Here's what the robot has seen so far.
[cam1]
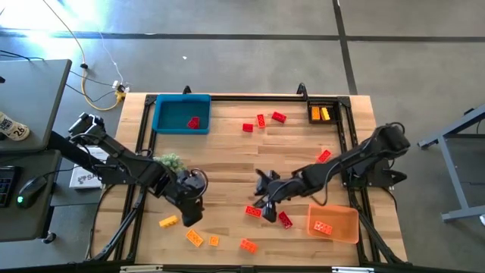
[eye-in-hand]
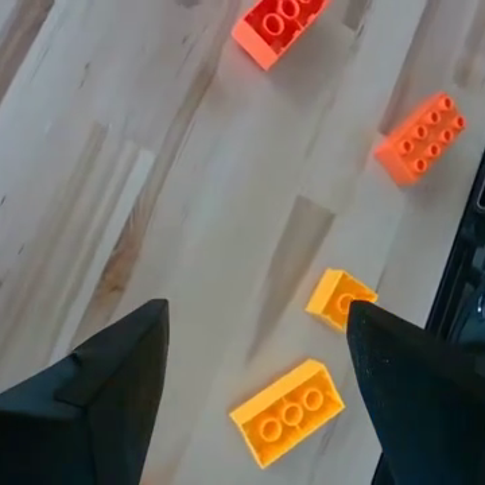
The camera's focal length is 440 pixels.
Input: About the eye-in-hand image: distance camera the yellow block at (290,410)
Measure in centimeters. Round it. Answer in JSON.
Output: {"answer_cm": 27}
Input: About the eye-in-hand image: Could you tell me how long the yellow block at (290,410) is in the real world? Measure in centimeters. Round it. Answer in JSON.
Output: {"answer_cm": 6}
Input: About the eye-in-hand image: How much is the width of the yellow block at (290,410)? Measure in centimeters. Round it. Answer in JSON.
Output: {"answer_cm": 4}
